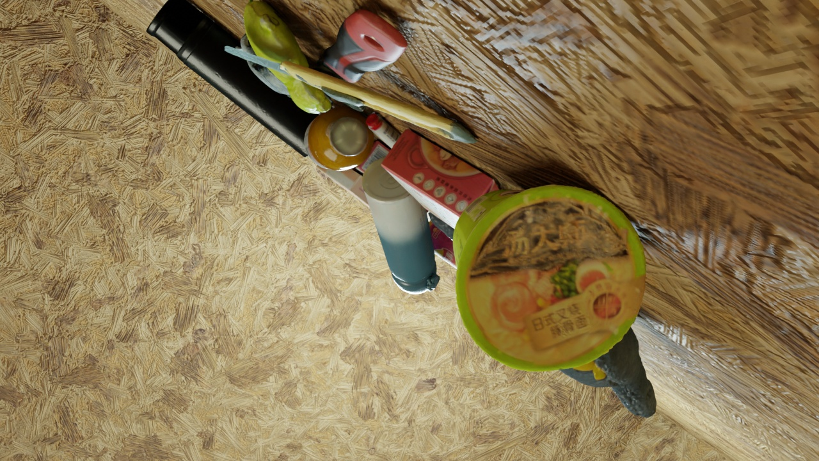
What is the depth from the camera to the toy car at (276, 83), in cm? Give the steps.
Edge pixels: (240, 39), (334, 100)
Real size across the view ≈ 10.7 cm
Apparent size = √((334 − 240)² + (100 − 39)²) = 112 px
Focal length ≈ 590 px
Depth = focal length × real size / apparent size = 590 × 10.7 / 112 = 56.4 cm
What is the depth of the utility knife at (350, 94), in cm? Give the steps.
Edge pixels: (225, 48), (476, 141)
Real size across the view ≈ 18.8 cm
Apparent size = √((476 − 225)² + (141 − 48)²) = 268 px
Depth = focal length × real size / apparent size = 590 × 18.8 / 268 = 41.4 cm
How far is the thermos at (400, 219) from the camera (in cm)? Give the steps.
Edge pixels: (379, 159), (424, 292)
Real size across the view ≈ 17.0 cm
Apparent size = √((424 − 379)² + (292 − 159)²) = 140 px
Depth = focal length × real size / apparent size = 590 × 17.0 / 140 = 71.6 cm
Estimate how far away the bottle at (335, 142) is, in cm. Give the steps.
Edge pixels: (304, 138), (374, 138)
Real size across the view ≈ 7.7 cm
Apparent size = 374 − 304 = 70 px
Depth = focal length × real size / apparent size = 590 × 7.7 / 70 = 64.9 cm
